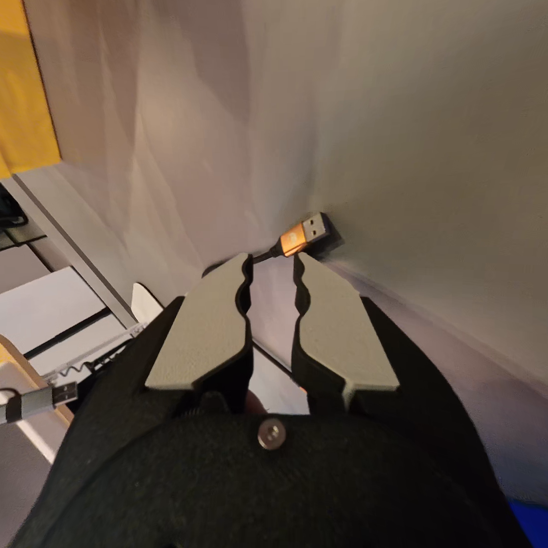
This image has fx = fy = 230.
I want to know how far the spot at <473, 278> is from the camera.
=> about 0.097 metres
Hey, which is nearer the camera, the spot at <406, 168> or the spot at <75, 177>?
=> the spot at <406, 168>
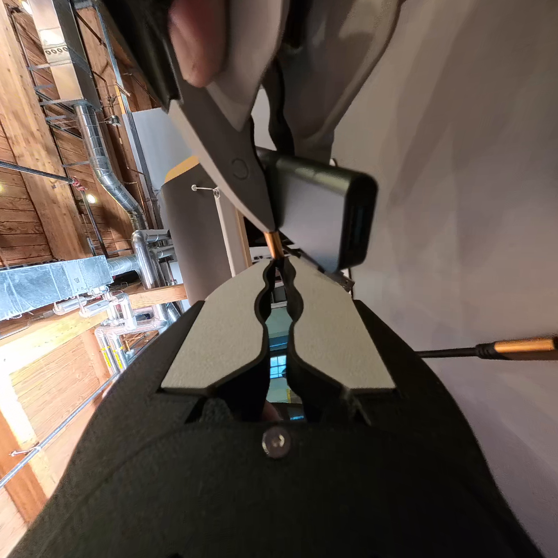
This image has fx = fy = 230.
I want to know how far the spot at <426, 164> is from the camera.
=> about 0.150 metres
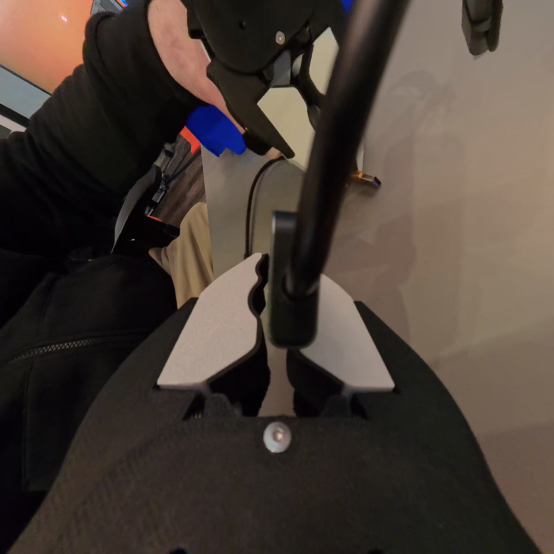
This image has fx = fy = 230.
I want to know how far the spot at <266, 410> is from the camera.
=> about 0.204 metres
